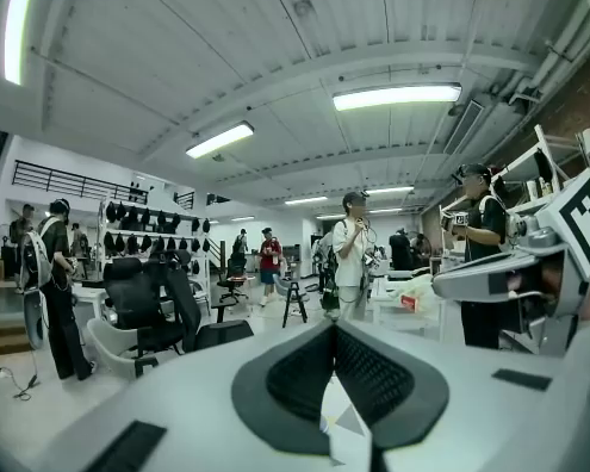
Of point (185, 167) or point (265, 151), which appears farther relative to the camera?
point (185, 167)

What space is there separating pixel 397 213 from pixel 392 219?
19.4cm

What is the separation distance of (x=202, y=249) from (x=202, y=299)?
1.062 meters

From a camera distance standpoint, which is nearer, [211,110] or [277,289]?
[211,110]

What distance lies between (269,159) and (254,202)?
1.855 meters

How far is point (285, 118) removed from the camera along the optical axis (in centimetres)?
217.4

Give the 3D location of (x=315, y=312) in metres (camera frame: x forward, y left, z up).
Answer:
(3.029, -0.328, -1.361)

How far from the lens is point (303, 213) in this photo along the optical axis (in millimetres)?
4796

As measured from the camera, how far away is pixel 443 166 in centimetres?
285.5

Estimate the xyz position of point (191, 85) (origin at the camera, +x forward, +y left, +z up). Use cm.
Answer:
(152.3, 120.3, 160.5)

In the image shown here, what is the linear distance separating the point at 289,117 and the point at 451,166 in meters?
3.466

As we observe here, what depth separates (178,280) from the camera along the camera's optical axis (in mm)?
1307

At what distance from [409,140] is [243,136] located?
8.285 ft

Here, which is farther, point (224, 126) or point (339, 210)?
point (339, 210)

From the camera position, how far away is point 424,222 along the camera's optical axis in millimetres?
3934

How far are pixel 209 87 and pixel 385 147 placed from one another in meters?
2.749

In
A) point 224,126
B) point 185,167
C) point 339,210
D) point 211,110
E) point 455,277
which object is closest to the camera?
point 455,277

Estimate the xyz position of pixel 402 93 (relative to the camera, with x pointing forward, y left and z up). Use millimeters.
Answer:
(1141, -895, 1276)

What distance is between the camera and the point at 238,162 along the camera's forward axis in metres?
3.070

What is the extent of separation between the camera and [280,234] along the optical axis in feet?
16.511

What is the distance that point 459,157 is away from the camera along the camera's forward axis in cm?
218.2

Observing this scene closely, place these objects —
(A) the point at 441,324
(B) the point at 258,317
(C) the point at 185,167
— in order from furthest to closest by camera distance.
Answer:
(C) the point at 185,167
(B) the point at 258,317
(A) the point at 441,324

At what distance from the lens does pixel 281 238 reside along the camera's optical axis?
501.3 cm
